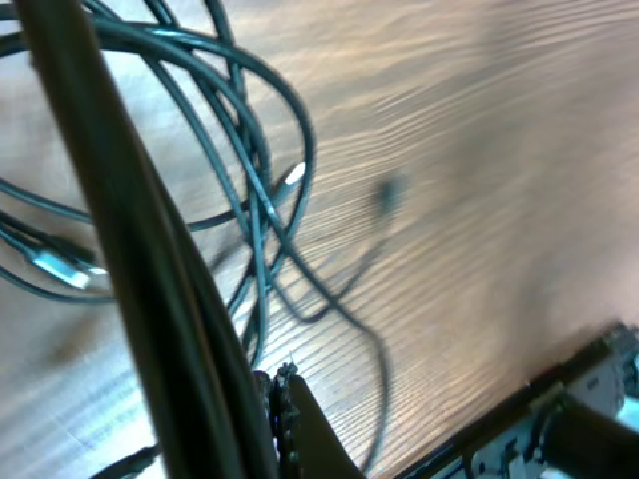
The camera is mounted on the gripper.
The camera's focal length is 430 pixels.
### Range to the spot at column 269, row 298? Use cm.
Estimated at 28.1 cm.

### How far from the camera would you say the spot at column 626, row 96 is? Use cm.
Close to 42.9 cm.

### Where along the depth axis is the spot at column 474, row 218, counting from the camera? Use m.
Close to 0.359 m.

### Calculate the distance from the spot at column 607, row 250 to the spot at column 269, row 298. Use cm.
approx 36.2 cm

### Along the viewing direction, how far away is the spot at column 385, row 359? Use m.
It's 0.337 m away.

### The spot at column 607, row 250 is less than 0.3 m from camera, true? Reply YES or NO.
NO

